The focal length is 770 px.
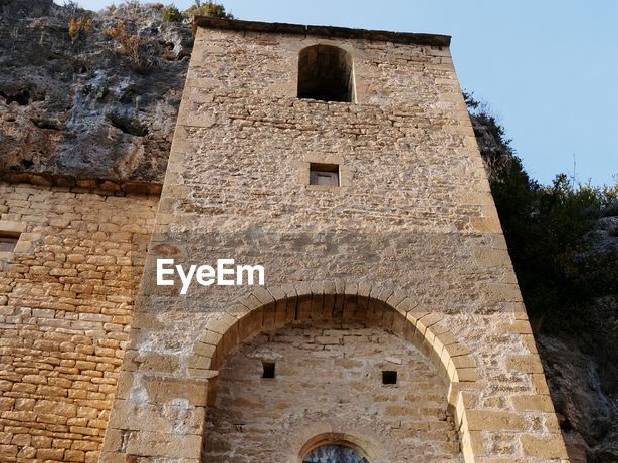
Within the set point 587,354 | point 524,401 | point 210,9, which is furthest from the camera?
point 210,9

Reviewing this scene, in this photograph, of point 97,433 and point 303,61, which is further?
point 303,61

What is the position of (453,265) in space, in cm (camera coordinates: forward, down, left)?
(777, 35, -146)

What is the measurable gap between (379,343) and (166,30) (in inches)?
454

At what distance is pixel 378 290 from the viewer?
745 centimetres

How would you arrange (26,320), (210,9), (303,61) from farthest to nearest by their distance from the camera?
(210,9) > (303,61) > (26,320)

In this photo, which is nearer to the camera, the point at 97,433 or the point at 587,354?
the point at 97,433

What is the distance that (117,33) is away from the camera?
16.2 metres

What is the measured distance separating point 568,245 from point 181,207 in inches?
252

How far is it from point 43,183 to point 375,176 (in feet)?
13.0

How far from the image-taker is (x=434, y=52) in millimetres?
11417

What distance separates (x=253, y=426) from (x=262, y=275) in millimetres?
1553

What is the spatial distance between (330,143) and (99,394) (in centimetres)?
407

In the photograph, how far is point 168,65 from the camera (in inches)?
609

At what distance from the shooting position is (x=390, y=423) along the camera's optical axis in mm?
6720

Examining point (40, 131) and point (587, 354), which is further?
point (40, 131)

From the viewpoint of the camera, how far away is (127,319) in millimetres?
7906

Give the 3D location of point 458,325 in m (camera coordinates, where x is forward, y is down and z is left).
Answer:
(7.11, 0.88, -1.39)

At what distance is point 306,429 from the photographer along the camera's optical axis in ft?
21.7

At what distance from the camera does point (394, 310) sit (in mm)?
7319

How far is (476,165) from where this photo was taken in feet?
30.0

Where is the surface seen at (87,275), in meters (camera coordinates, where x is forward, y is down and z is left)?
(8.33, 0.48, 2.37)

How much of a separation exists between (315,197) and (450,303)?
6.76ft
